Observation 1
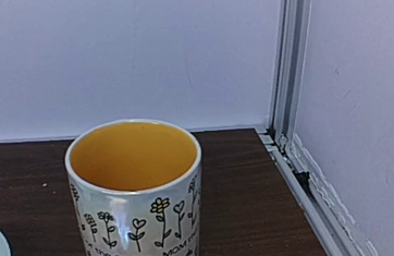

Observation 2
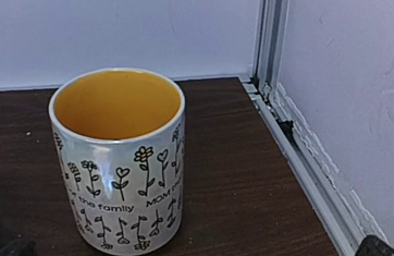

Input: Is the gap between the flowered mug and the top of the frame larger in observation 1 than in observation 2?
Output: Yes.
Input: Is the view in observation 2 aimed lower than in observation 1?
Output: Yes.
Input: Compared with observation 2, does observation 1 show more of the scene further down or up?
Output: Up.
